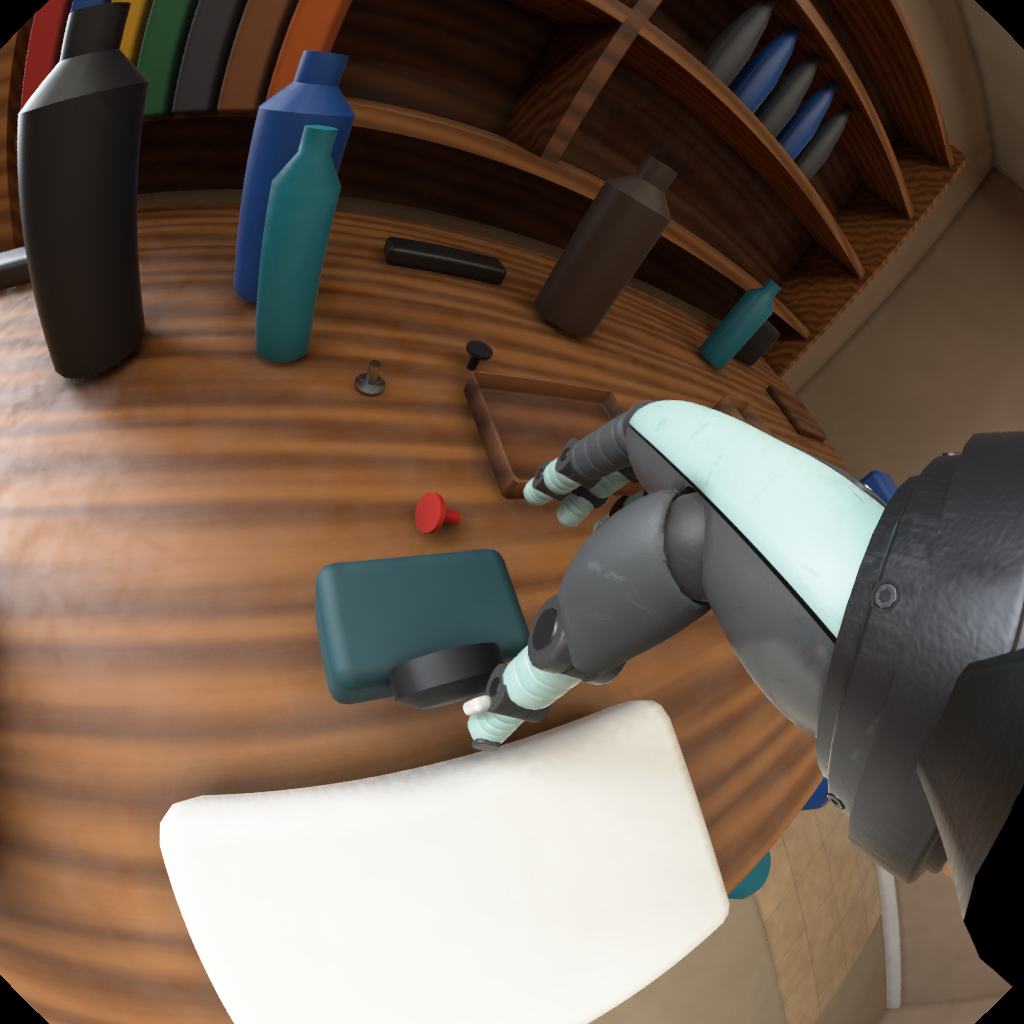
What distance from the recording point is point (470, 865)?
0.129 m

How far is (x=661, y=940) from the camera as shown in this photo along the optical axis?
12.5 centimetres

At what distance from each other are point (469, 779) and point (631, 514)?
14.4cm

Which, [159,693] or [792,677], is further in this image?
[159,693]

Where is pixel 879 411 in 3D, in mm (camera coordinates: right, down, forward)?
(1878, -513, 1495)

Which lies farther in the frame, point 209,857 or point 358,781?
point 358,781

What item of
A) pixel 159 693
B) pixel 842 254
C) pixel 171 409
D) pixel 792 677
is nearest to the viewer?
pixel 792 677

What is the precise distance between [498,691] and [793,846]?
2.105m

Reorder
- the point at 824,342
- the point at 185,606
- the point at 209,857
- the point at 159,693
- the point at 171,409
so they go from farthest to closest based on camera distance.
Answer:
1. the point at 824,342
2. the point at 171,409
3. the point at 185,606
4. the point at 159,693
5. the point at 209,857

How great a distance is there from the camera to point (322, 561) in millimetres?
239

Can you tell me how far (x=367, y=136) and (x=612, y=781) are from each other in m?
0.916

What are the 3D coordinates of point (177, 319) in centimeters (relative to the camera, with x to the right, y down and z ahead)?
(-32.5, -18.7, 28.1)

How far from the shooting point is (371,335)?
0.377m

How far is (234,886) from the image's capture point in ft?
0.278

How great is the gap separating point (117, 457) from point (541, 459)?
1.150 feet

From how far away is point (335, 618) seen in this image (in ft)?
0.461

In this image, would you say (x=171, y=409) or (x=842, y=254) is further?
(x=842, y=254)

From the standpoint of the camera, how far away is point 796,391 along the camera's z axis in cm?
191.2

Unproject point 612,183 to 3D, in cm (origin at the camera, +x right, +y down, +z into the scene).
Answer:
(12.3, -40.1, 38.7)

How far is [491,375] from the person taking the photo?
378 millimetres

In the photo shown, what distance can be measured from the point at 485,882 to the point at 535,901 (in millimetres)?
27

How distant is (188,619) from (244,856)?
0.451ft

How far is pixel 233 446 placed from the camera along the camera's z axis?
0.818ft
